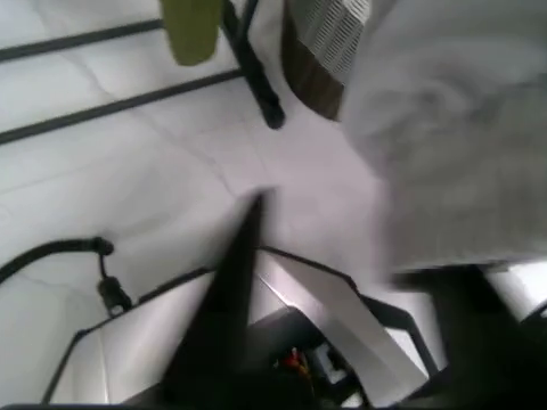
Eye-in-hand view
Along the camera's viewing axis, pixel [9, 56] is 69.8 cm out.
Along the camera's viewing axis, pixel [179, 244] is 72.7 cm out.
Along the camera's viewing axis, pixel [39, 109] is 69.9 cm out.
